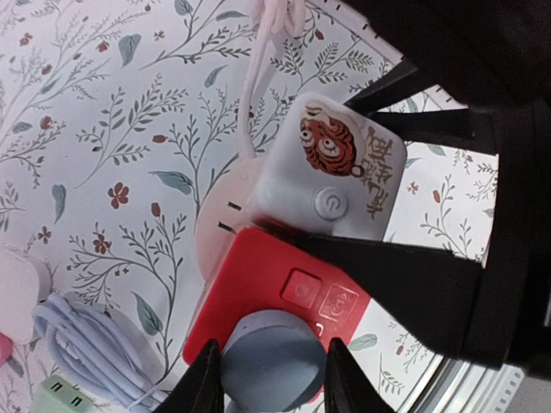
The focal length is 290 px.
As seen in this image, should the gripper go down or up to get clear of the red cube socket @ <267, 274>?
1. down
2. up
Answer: 1
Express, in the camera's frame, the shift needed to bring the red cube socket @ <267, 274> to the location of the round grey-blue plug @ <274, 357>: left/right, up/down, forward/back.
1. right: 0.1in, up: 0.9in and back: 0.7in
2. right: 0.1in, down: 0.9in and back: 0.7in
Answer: 2
